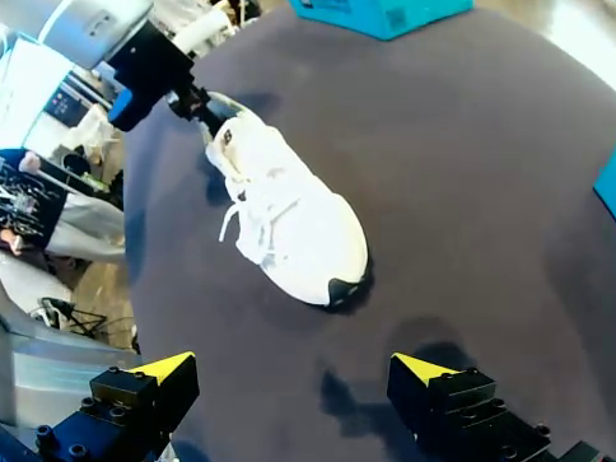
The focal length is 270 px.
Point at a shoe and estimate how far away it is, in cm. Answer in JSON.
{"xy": [299, 231], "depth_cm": 21.9}
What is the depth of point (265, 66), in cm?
46.1
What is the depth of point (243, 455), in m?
0.245
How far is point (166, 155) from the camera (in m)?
0.505
